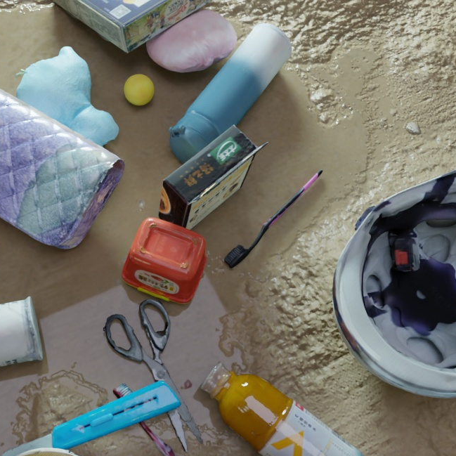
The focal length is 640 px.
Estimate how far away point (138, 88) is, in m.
0.83
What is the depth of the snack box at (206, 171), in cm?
75.9
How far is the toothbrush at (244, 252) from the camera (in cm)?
81.3
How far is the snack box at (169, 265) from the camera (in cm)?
74.4
